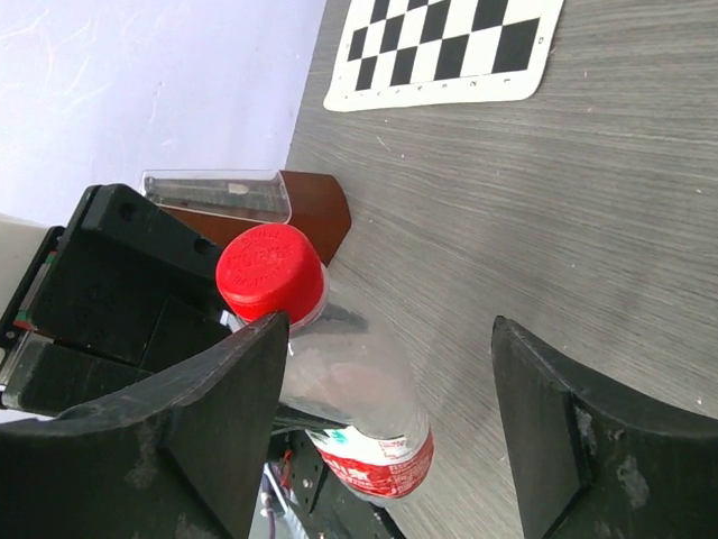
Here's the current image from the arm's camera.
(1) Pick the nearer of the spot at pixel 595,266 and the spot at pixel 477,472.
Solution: the spot at pixel 595,266
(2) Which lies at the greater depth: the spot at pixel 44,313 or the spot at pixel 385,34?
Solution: the spot at pixel 385,34
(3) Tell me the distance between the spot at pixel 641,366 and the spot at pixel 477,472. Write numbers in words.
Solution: one hundred forty millimetres
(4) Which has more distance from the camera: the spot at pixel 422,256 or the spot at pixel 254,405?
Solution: the spot at pixel 422,256
